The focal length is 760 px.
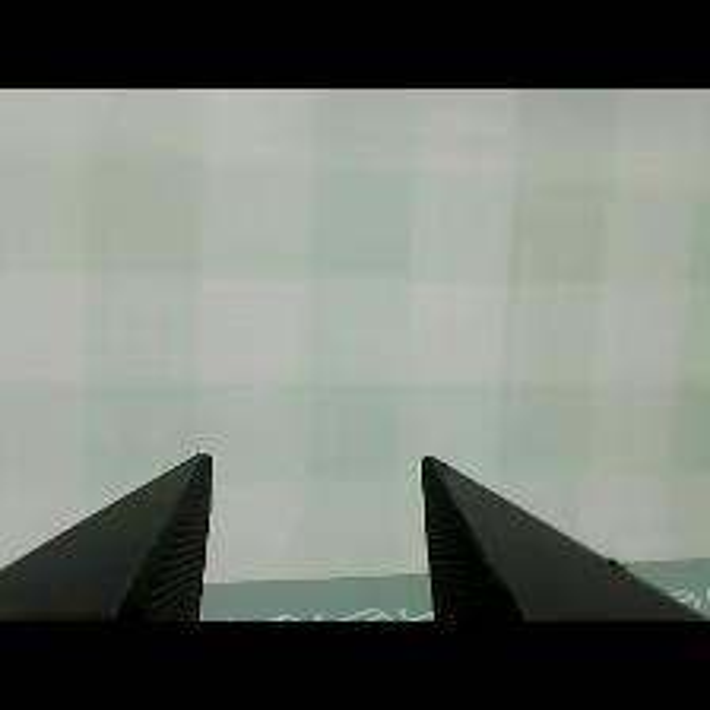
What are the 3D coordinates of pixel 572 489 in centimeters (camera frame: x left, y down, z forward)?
(-10.1, 5.1, 31.9)

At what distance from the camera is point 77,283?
0.892 feet

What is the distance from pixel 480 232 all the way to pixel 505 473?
98 millimetres

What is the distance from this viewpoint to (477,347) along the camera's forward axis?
0.992ft

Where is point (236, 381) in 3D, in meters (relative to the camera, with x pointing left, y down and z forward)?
(0.036, 0.006, 0.288)

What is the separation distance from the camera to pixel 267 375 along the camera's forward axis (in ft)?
0.950

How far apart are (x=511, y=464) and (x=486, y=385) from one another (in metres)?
0.035

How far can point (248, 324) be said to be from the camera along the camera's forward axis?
0.285 metres

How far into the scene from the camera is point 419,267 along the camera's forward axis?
0.294 m

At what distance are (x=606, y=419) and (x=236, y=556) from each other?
16.2 centimetres

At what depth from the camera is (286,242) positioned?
283 millimetres

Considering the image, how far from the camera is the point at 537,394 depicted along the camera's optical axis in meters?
0.310

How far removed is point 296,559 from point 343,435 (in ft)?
0.174

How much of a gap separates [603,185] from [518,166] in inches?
1.46

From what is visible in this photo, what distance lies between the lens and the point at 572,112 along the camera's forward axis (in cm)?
29.4

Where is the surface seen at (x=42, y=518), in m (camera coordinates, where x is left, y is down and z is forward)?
(0.106, 0.056, 0.281)

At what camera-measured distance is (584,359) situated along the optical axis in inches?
12.26

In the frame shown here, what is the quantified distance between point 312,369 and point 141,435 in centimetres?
6.9
